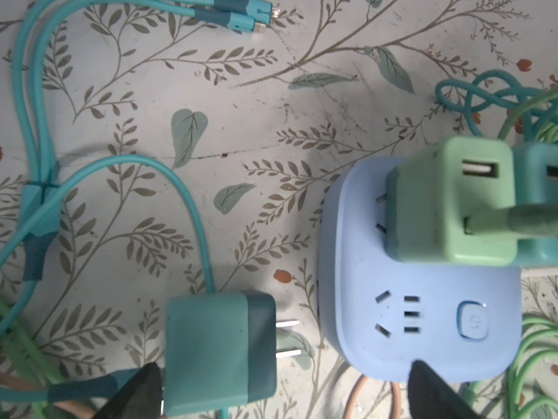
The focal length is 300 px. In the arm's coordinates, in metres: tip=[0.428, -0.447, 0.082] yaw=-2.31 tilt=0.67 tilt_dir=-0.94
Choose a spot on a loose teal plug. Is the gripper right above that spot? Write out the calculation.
Loose teal plug: pixel (217, 353)
Spot straight below the gripper: (267, 350)
Error right in the image ≈ -0.021 m
Error up in the image ≈ 0.000 m
Image right, in the arm's axes = (cos(yaw), sin(yaw)) = (cos(-2.31), sin(-2.31)) = (-0.674, -0.739)
Image up, in the arm's axes = (-sin(yaw), cos(yaw)) = (0.739, -0.674)
Move = error right * image right + error up * image up = -0.021 * (-0.674, -0.739) + 0.000 * (0.739, -0.674) = (0.014, 0.016) m
New position = tip + move = (0.428, -0.447) + (0.014, 0.016) = (0.442, -0.431) m
Length of the move = sqrt(0.014^2 + 0.016^2) = 0.021 m
Lined up (within 0.02 m)? 0.021 >= 0.02, so no
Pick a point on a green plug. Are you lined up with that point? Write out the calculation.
Green plug: pixel (453, 205)
Spot straight below the gripper: (267, 350)
Error right in the image ≈ 0.053 m
Error up in the image ≈ 0.050 m
Image right, in the arm's axes = (cos(yaw), sin(yaw)) = (cos(-2.31), sin(-2.31)) = (-0.674, -0.739)
Image up, in the arm's axes = (-sin(yaw), cos(yaw)) = (0.739, -0.674)
Move = error right * image right + error up * image up = 0.053 * (-0.674, -0.739) + 0.050 * (0.739, -0.674) = (0.001, -0.073) m
New position = tip + move = (0.428, -0.447) + (0.001, -0.073) = (0.429, -0.520) m
Length of the move = sqrt(0.001^2 + (-0.073)^2) = 0.073 m
Lined up (within 0.02 m)? 0.073 >= 0.02, so no
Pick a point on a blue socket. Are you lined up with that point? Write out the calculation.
Blue socket: pixel (420, 325)
Spot straight below the gripper: (267, 350)
Error right in the image ≈ 0.069 m
Error up in the image ≈ 0.007 m
Image right, in the arm's axes = (cos(yaw), sin(yaw)) = (cos(-2.31), sin(-2.31)) = (-0.674, -0.739)
Image up, in the arm's axes = (-sin(yaw), cos(yaw)) = (0.739, -0.674)
Move = error right * image right + error up * image up = 0.069 * (-0.674, -0.739) + 0.007 * (0.739, -0.674) = (-0.041, -0.056) m
New position = tip + move = (0.428, -0.447) + (-0.041, -0.056) = (0.387, -0.503) m
Length of the move = sqrt((-0.041)^2 + (-0.056)^2) = 0.069 m
Lined up (within 0.02 m)? 0.069 >= 0.02, so no
